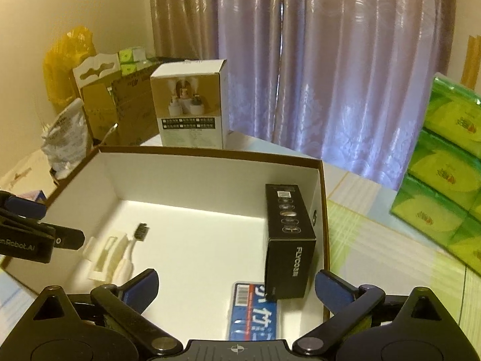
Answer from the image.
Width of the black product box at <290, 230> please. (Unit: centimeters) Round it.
4
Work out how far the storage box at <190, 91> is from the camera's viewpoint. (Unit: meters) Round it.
0.41
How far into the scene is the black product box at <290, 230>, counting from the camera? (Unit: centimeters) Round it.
23
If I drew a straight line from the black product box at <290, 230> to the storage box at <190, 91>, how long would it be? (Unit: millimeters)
330
